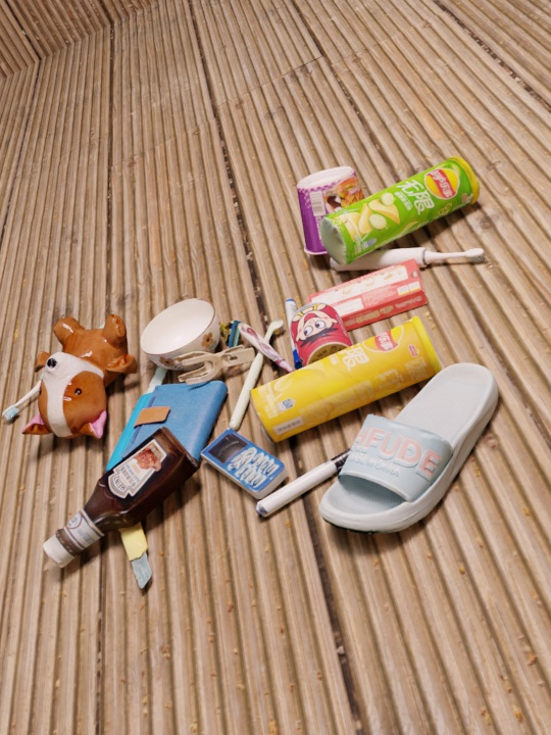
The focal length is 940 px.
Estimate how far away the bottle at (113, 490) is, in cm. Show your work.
Edge pixels: (50, 559), (183, 446)
True size across the view ≈ 20.0 cm
Apparent size = √((183 - 50)² + (559 - 446)²) = 175 px
Depth = focal length × true size / apparent size = 940 × 20.0 / 175 = 107.4 cm
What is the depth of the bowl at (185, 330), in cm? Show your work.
Edge pixels: (142, 350), (217, 317)
True size across the view ≈ 11.3 cm
Apparent size = √((217 - 142)² + (350 - 317)²) = 82 px
Depth = focal length × true size / apparent size = 940 × 11.3 / 82 = 129.5 cm
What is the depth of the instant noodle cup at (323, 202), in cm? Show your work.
Edge pixels: (325, 169), (325, 254)
True size across the view ≈ 12.0 cm
Apparent size = 254 - 169 = 85 px
Depth = focal length × true size / apparent size = 940 × 12.0 / 85 = 132.7 cm
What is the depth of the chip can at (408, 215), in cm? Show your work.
Edge pixels: (323, 244), (474, 172)
True size across the view ≈ 22.5 cm
Apparent size = √((474 - 323)² + (244 - 172)²) = 167 px
Depth = focal length × true size / apparent size = 940 × 22.5 / 167 = 126.6 cm
